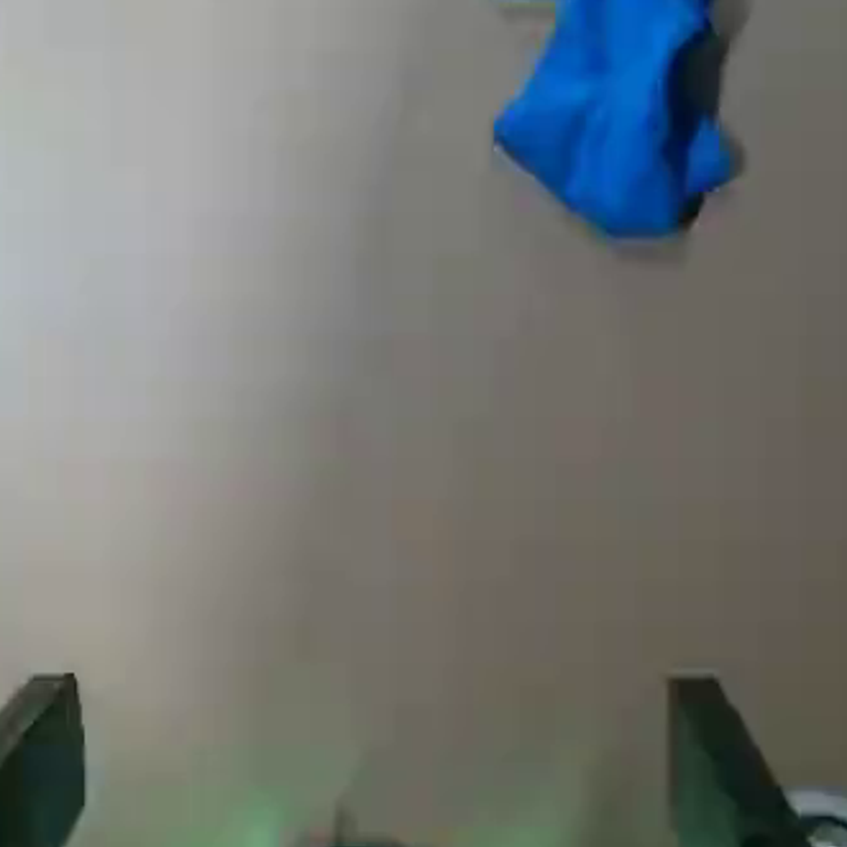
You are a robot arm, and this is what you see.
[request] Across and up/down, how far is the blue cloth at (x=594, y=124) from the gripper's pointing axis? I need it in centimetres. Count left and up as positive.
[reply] -10, 13
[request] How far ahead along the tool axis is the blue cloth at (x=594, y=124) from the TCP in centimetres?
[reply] 42
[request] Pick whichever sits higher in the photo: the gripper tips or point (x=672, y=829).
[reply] the gripper tips
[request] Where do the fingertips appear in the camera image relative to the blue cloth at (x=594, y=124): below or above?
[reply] below
